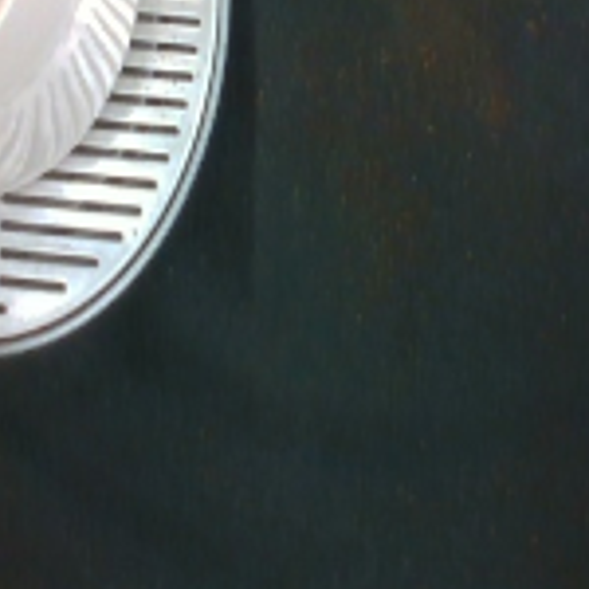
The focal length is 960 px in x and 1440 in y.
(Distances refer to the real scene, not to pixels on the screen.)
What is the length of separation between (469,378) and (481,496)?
0.026m

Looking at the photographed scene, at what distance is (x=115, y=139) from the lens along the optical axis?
0.298 meters

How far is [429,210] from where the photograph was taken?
318 millimetres

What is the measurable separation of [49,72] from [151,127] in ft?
0.164

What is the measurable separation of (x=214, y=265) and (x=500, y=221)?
0.313 feet

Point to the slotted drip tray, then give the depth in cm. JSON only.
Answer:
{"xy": [111, 210], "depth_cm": 29.8}

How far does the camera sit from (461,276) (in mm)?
317

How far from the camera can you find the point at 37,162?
28.1cm

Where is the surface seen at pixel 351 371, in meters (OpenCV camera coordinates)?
(0.019, 0.017, 0.317)

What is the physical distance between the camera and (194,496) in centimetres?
31.7

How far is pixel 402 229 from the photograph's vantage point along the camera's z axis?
318 millimetres

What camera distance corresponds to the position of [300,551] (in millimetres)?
316

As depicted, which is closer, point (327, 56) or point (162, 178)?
point (162, 178)

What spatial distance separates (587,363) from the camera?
0.315 m

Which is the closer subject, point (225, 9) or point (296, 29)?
point (225, 9)

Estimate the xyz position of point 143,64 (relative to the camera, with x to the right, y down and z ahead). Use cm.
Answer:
(-4.6, -4.7, 29.8)

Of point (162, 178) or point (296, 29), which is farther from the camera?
point (296, 29)

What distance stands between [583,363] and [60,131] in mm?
172
